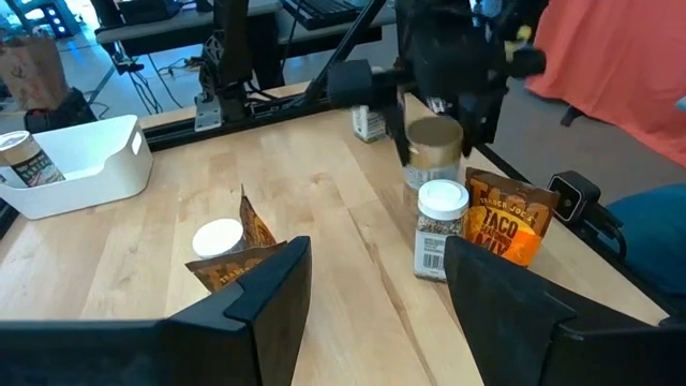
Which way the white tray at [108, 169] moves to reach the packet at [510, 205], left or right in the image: right.
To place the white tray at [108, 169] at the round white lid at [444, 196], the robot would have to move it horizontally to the right in the image.
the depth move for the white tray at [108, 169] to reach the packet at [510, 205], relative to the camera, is closer
